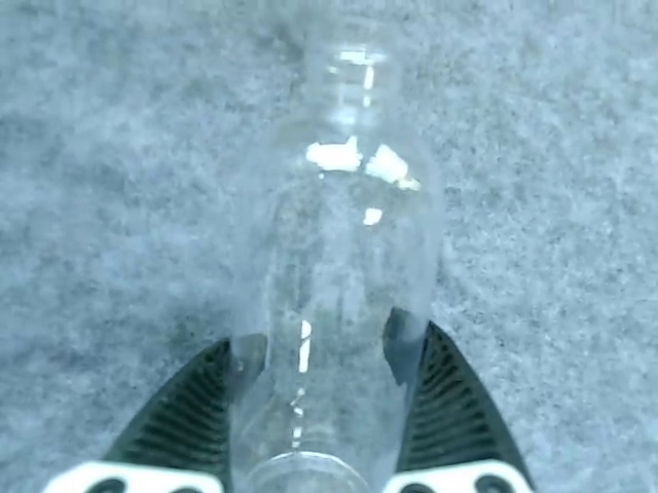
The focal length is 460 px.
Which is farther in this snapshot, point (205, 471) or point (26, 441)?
point (26, 441)

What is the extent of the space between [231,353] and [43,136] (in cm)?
8.5

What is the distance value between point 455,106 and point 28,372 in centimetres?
14.9

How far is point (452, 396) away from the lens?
9.5 cm

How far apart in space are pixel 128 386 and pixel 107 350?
0.011 meters

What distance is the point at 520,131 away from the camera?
15.9cm

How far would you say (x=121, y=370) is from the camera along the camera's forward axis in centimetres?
12.6

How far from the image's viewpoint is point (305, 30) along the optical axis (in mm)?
152

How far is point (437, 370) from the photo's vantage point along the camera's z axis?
0.102m

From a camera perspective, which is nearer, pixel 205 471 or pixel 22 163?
pixel 205 471

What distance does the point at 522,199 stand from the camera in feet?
0.506

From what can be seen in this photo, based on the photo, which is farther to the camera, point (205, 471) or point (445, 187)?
point (445, 187)

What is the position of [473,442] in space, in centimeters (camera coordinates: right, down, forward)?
(2.4, 3.6, 8.5)

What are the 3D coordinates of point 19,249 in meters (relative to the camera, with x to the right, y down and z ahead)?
(-0.088, 0.001, 0.127)

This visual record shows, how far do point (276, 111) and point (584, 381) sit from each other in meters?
0.129

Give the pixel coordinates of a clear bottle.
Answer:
(339,205)

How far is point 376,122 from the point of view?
139 mm

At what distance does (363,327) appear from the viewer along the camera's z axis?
0.121 meters
